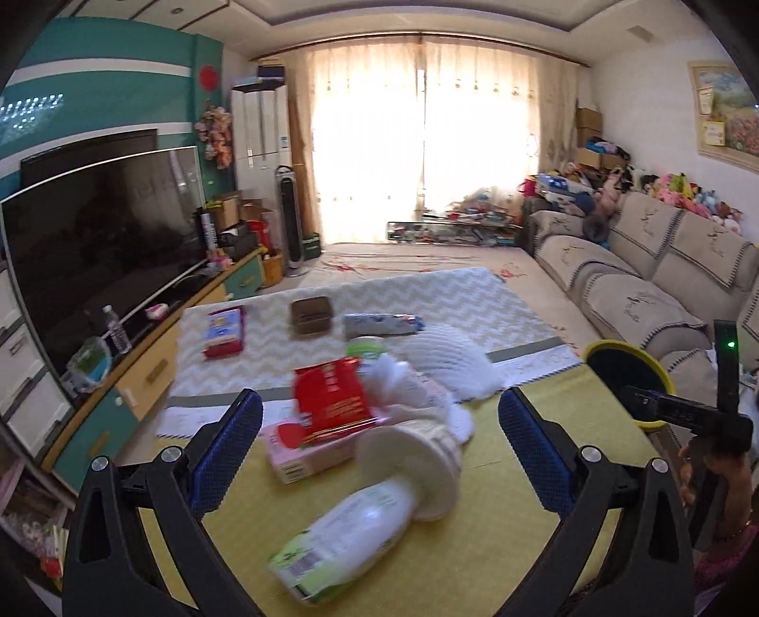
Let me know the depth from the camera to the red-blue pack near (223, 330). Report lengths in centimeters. Roughly 41.1 centimeters from the viewpoint.
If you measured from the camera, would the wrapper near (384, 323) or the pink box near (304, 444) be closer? The pink box is in front.
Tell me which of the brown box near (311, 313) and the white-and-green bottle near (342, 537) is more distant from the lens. Probably the brown box.
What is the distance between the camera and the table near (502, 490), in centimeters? 21.8 centimeters, roughly.
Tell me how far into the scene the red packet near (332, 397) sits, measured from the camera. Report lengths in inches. Around 10.3 inches.
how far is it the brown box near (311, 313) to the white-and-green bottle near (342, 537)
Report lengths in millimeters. roughly 347 millimeters
